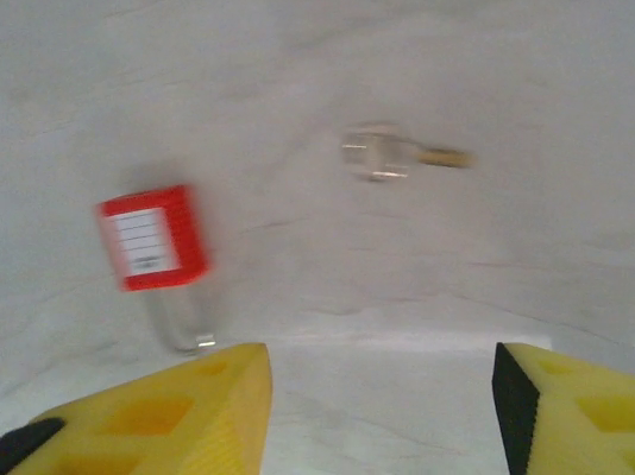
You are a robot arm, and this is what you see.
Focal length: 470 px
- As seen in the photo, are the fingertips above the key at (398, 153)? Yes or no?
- No.
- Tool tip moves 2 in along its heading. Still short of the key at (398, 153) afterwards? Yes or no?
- Yes.
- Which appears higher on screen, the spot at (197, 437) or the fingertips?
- The fingertips.
